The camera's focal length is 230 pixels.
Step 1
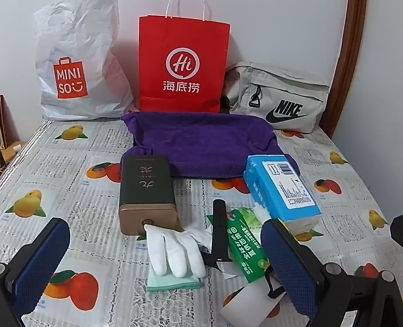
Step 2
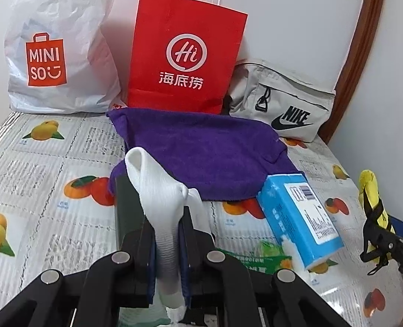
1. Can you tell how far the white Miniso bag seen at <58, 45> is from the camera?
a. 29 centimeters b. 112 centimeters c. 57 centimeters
a. 29 centimeters
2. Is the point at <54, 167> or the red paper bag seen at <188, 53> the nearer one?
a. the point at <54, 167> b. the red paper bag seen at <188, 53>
a. the point at <54, 167>
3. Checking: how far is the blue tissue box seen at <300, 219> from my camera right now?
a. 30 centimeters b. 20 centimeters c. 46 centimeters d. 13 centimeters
a. 30 centimeters
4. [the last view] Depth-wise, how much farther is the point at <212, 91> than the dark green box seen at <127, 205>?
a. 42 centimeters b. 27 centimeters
b. 27 centimeters
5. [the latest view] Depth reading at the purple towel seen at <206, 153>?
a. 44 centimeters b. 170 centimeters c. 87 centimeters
a. 44 centimeters
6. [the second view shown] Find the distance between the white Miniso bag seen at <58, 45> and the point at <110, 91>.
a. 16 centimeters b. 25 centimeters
a. 16 centimeters
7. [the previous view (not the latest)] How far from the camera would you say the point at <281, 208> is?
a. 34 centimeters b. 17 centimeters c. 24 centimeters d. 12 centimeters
a. 34 centimeters
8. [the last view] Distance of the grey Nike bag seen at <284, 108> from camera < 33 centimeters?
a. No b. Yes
a. No
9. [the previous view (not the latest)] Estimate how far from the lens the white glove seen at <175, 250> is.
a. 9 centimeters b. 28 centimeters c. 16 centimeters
b. 28 centimeters
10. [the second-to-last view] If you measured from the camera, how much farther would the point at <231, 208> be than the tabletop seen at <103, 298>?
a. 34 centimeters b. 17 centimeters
b. 17 centimeters
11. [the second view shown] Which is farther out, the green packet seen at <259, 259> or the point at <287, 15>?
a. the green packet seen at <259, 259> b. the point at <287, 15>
b. the point at <287, 15>
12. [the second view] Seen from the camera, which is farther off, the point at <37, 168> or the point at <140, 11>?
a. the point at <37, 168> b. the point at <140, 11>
b. the point at <140, 11>
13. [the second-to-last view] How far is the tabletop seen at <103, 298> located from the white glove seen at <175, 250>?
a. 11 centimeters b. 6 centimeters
a. 11 centimeters
